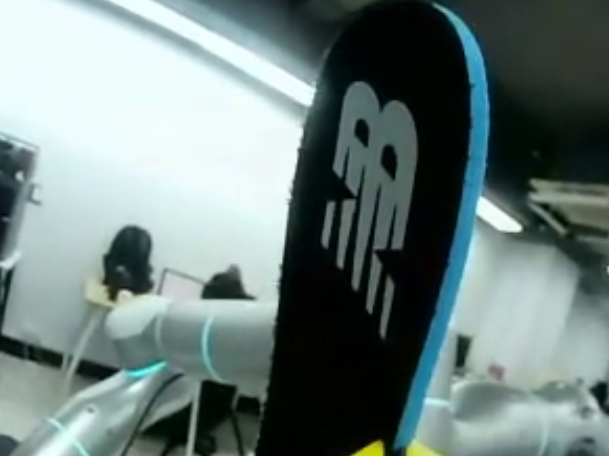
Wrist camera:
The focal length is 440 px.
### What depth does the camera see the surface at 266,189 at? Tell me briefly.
3.43 m from the camera.

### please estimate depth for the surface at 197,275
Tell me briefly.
That's 3.22 m.

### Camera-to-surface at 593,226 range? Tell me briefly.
3.44 m, roughly.

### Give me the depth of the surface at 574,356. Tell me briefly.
The depth is 4.67 m.

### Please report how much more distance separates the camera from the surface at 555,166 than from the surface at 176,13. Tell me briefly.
It's 1.13 m farther away.

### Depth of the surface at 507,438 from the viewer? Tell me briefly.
The camera is 0.39 m from the surface at 507,438.

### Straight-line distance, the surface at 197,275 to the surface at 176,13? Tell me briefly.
It's about 1.84 m.

